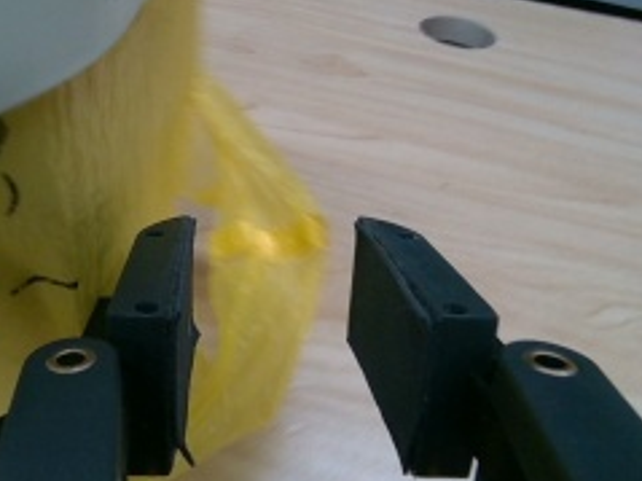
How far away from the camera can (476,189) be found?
27.8 centimetres

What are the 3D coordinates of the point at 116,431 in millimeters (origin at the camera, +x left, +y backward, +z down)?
(19, -52, 18)

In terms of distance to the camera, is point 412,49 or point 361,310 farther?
point 412,49

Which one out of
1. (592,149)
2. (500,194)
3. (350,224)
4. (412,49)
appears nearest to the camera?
(350,224)

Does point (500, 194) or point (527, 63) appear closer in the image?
point (500, 194)

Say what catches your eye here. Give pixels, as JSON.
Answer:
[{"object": "bag tuft", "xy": [259, 237]}]

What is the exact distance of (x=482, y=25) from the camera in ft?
1.371

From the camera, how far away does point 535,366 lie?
73mm

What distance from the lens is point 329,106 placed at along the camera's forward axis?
312 millimetres

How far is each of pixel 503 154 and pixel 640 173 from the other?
6.5 centimetres

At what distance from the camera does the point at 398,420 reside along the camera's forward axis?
8.5 centimetres

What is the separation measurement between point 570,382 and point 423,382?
1.7 centimetres

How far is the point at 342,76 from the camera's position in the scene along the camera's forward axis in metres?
0.337

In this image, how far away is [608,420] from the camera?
0.065 meters

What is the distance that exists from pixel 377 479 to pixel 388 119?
192 mm

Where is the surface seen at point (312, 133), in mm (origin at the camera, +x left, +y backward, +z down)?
(5, -292, -53)

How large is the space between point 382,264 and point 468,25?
369mm

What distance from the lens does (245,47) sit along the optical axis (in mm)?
349
